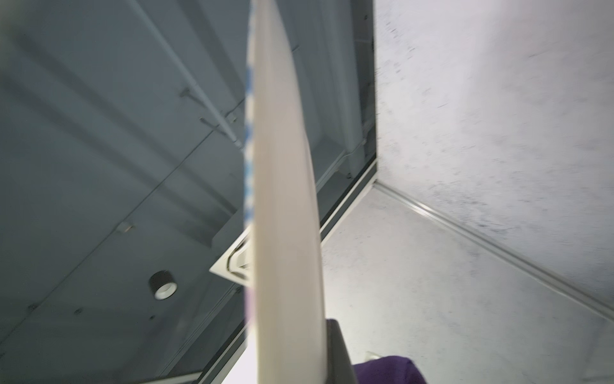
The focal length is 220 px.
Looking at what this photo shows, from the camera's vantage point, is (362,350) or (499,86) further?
(362,350)

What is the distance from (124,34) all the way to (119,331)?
233.1 centimetres

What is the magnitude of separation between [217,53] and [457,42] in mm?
1683

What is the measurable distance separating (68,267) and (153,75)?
1449 mm

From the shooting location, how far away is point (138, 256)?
1.88 meters

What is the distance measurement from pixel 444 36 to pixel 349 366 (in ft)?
1.64

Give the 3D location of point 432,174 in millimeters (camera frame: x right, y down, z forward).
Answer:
(373, -78, 625)

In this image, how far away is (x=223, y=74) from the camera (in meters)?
1.66

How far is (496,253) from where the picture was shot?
0.64 metres

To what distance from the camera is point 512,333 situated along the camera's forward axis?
56.1cm

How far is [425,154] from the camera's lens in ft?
1.94

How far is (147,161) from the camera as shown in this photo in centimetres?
160.9

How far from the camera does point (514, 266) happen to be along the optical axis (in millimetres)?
617

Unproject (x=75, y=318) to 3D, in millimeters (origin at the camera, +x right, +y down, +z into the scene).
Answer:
(-1873, 878, 1758)

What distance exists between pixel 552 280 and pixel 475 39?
0.62 metres

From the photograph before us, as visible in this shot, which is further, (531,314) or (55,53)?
(55,53)

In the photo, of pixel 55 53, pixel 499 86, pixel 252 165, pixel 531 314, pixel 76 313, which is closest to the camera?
pixel 252 165

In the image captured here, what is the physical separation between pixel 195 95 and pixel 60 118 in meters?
0.76

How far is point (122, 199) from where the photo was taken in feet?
5.32

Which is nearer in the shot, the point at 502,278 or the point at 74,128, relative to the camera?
the point at 502,278

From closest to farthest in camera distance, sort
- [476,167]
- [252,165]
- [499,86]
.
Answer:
[252,165], [499,86], [476,167]

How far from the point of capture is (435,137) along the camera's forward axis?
53.0 cm

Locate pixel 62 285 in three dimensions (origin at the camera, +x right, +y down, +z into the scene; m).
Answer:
(-1.811, 0.573, 1.604)
